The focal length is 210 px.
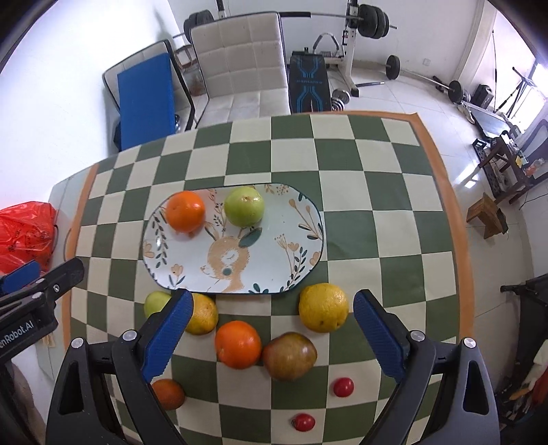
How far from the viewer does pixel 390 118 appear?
361 millimetres

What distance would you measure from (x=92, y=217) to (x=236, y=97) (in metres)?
0.822

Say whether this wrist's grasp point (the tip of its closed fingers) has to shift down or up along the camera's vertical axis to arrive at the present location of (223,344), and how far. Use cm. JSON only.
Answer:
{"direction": "down", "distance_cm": 9.4}

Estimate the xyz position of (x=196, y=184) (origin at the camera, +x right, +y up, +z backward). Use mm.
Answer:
(-133, 84, -348)

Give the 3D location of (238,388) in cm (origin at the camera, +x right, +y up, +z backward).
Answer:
(-4.8, -22.3, -23.9)

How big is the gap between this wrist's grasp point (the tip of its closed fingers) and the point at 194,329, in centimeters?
16.1

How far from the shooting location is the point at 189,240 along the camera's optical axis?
0.308 metres

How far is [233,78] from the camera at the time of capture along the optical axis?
78.6 centimetres

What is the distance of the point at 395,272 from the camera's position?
0.268m

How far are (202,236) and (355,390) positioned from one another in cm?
32.5

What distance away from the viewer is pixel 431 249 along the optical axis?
10.67 inches

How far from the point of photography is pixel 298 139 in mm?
357

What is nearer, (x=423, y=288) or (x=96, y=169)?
(x=423, y=288)

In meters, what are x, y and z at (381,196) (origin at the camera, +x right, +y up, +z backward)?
(0.178, 0.057, -0.307)

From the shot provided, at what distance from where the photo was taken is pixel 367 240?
0.947ft

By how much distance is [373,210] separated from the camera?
0.302m

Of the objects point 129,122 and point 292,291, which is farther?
point 129,122

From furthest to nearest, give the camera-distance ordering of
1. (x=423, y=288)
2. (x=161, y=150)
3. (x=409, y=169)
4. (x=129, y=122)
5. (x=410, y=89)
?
(x=410, y=89) > (x=129, y=122) > (x=161, y=150) > (x=409, y=169) > (x=423, y=288)

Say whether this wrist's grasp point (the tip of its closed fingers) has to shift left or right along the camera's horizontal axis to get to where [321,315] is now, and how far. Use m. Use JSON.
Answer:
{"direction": "right", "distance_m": 0.052}

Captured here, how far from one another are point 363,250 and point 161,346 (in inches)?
11.01

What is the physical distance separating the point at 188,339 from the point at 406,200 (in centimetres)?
41.1

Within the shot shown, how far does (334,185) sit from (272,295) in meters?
0.193

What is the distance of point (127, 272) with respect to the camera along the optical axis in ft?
1.019

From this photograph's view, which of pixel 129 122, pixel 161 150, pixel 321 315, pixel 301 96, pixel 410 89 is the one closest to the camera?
pixel 321 315

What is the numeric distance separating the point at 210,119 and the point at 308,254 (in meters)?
0.816

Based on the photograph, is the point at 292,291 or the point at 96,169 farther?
the point at 96,169

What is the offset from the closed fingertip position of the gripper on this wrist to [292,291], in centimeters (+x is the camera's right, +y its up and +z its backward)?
(2.6, -4.3, -14.9)
